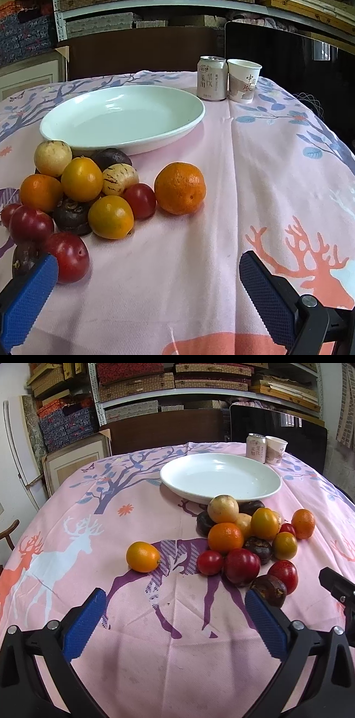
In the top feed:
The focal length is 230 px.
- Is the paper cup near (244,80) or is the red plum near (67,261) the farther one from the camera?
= paper cup
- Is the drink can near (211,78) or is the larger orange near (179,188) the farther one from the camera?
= drink can
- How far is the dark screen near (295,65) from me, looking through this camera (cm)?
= 85.8
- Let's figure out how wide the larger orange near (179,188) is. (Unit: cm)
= 4.5
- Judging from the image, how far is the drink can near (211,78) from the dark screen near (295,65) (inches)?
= 35.0
